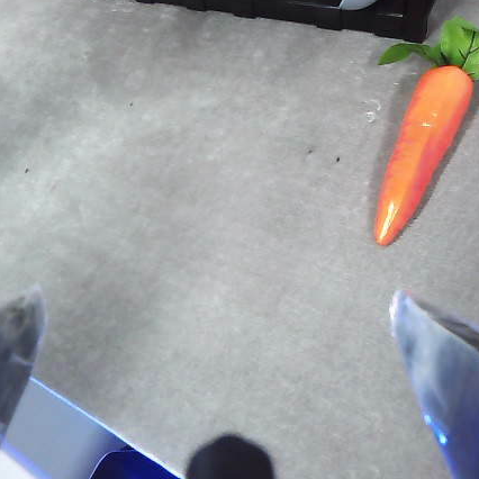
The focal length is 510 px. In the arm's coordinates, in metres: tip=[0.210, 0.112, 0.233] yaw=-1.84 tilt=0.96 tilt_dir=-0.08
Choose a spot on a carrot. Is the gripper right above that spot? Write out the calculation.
Carrot: at (459, 57)
Where the gripper would land: (309, 436)
Offset right in the picture ≈ 0.138 m
Offset up in the picture ≈ 0.255 m
Picture right, in the arm's axes = (cos(yaw), sin(yaw)) = (cos(-1.84), sin(-1.84)) = (-0.266, -0.964)
Picture up, in the arm's axes = (-sin(yaw), cos(yaw)) = (0.964, -0.266)
Move = offset right * picture right + offset up * picture up = 0.138 * (-0.266, -0.964) + 0.255 * (0.964, -0.266) = (0.209, -0.201) m
Goal = tip + move = (0.210, 0.112) + (0.209, -0.201) = (0.419, -0.089) m
Length of the move = sqrt(0.209^2 + (-0.201)^2) = 0.290 m
Lined up (within 0.02 m)? 0.290 >= 0.02, so no
